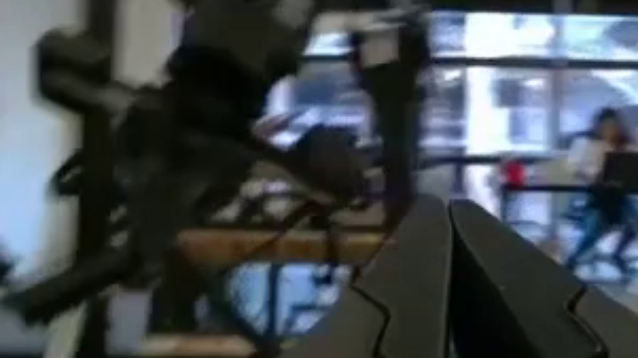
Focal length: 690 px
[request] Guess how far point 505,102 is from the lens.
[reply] 474cm.
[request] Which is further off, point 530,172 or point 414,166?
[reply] Point 530,172.
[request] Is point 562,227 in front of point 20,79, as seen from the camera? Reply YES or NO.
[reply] NO.
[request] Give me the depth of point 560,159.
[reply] 454cm.
